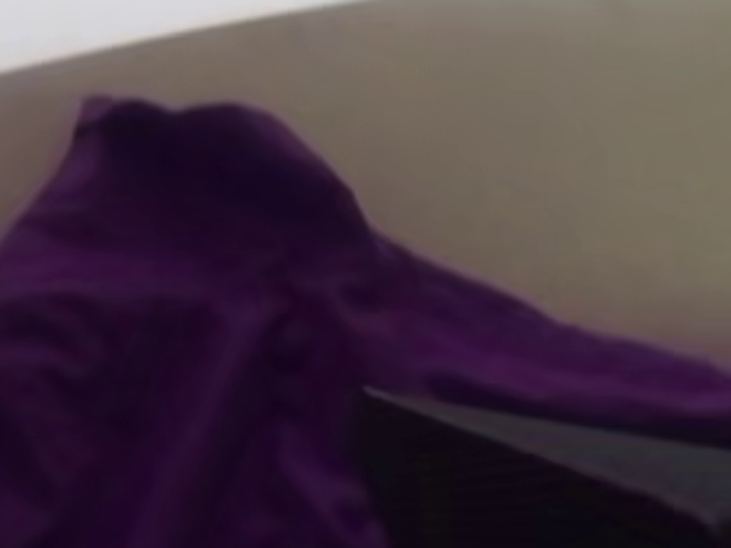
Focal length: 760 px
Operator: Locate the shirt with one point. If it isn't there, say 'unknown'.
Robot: (185, 338)
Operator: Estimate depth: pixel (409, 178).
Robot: Looks like 0.42 meters.
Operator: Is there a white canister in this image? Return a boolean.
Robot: False
